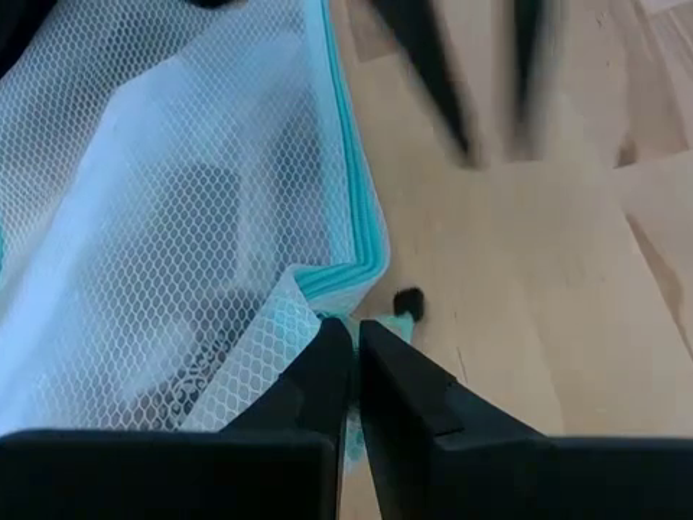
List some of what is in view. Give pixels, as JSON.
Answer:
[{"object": "mesh pouch", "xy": [163, 275]}]

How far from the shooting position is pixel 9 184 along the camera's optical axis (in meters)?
0.236

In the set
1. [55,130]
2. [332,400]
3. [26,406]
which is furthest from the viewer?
[55,130]

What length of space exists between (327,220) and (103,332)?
0.104m

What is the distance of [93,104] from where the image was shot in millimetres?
236

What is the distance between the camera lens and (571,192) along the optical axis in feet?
0.674

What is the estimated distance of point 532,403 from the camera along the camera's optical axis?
177 millimetres

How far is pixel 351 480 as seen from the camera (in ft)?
0.594

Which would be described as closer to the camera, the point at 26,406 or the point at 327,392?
the point at 327,392

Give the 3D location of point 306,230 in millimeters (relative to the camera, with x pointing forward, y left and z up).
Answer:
(198, 17, 12)

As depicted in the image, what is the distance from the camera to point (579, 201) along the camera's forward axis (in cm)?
20.3

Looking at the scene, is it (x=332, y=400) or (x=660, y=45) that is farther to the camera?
(x=660, y=45)

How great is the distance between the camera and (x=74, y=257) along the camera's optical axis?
0.195m

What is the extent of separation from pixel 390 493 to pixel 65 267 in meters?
0.179

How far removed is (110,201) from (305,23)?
126 mm

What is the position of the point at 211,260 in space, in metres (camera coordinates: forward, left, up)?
(0.192, 0.057, 0.000)

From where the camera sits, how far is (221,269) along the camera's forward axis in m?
0.190

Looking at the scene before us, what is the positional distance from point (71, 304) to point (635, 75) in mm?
268
